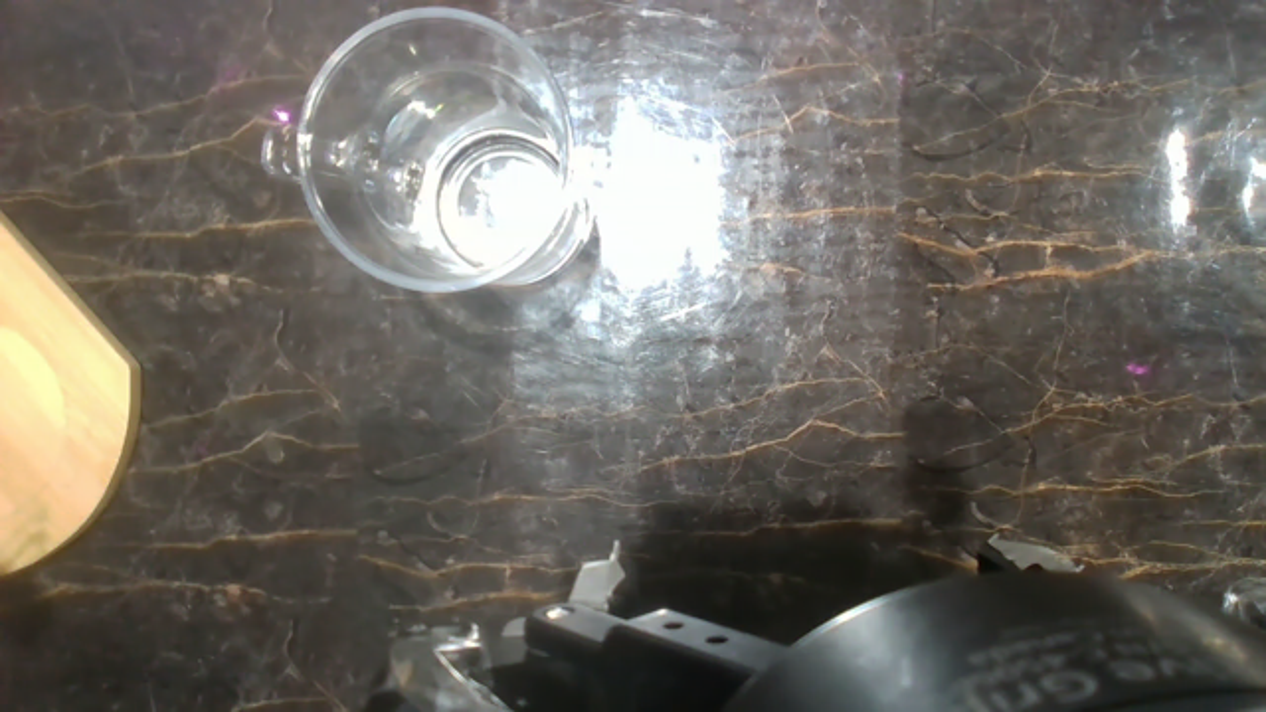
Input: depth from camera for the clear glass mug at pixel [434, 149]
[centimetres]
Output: 42.1 cm.
